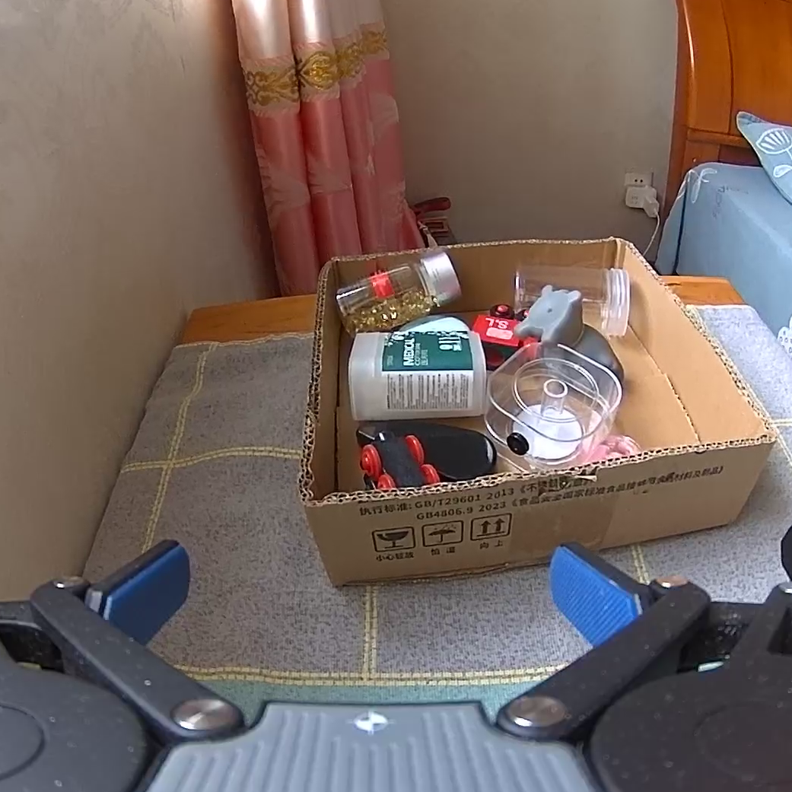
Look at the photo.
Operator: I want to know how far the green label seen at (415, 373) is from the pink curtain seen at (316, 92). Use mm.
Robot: 491 millimetres
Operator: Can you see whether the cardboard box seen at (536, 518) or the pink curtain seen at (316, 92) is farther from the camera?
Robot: the pink curtain
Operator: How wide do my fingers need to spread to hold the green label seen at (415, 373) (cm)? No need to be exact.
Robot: 5 centimetres
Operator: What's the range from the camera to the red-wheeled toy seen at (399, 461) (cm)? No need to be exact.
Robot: 33 centimetres
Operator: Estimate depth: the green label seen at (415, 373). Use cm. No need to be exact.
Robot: 34 centimetres
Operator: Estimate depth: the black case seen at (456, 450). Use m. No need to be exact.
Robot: 0.33 metres
